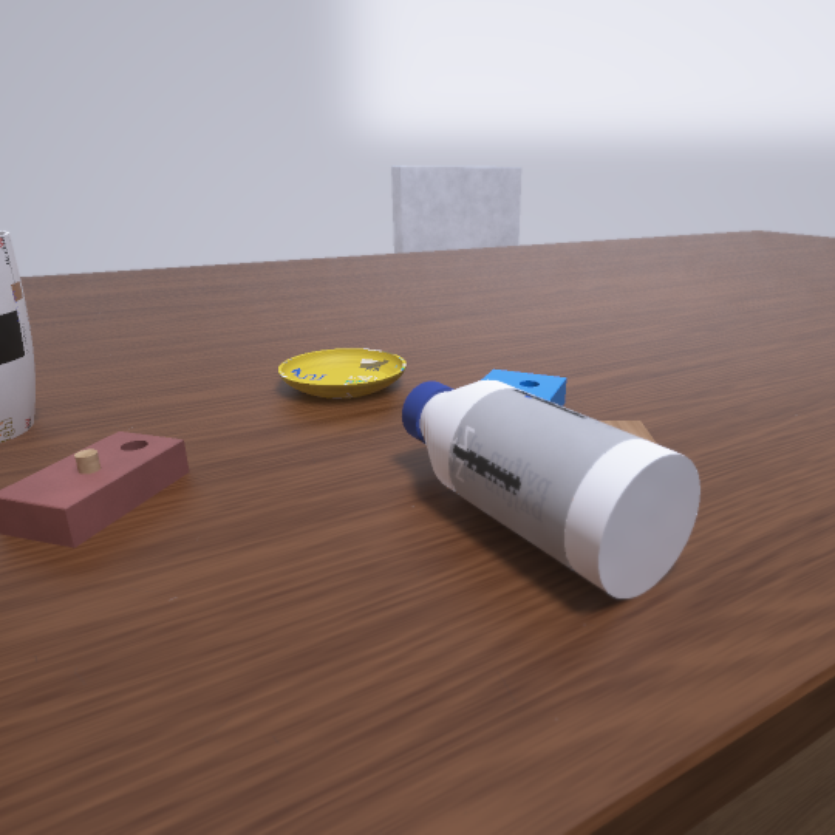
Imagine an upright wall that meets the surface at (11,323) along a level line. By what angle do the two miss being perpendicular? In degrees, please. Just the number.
87

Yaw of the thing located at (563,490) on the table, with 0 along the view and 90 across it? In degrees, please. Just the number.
32

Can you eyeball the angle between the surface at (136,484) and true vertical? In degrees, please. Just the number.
0

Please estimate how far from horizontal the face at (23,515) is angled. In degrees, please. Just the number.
90

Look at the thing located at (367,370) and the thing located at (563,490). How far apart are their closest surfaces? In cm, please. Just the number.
8.8

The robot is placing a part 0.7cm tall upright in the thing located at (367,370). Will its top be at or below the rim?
yes

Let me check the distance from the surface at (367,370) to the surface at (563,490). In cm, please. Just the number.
26.9

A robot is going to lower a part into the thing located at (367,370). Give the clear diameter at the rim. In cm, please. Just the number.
8.0

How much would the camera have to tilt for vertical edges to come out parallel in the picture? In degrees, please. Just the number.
22

